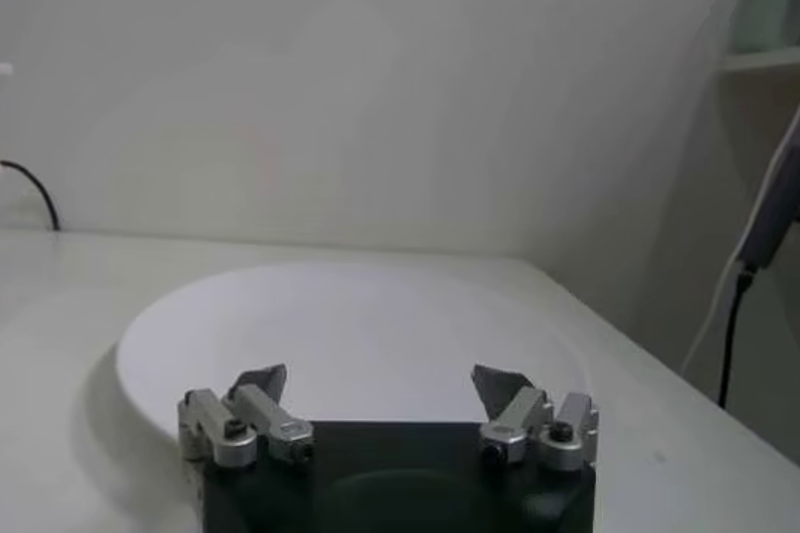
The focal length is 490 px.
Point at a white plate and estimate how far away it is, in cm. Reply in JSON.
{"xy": [380, 332], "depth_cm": 41.0}
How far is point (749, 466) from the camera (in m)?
0.283
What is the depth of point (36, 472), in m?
0.236
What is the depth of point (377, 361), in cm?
36.6
